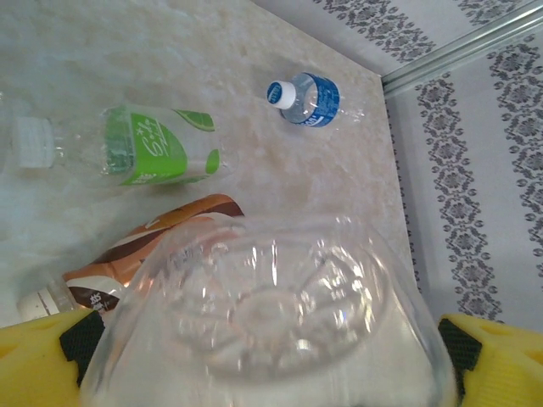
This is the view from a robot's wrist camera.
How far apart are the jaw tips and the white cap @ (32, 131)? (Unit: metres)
About 0.199 metres straight-line.
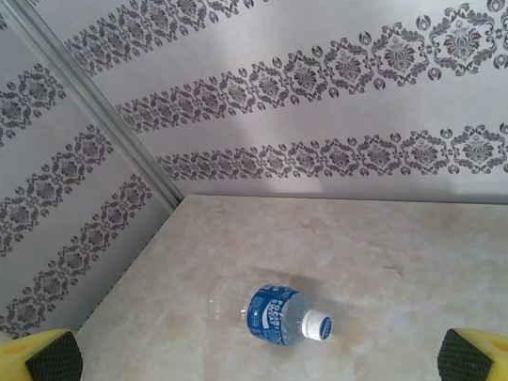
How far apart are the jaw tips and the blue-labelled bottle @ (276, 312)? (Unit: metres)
About 0.329 metres straight-line.
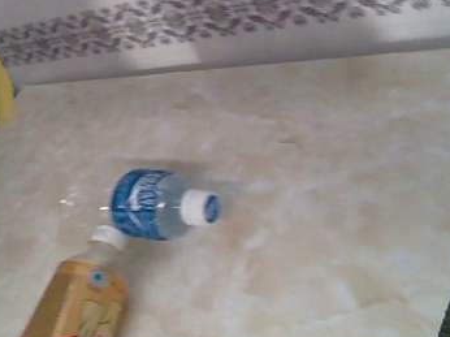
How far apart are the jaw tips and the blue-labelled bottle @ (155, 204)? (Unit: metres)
About 0.350 metres straight-line.
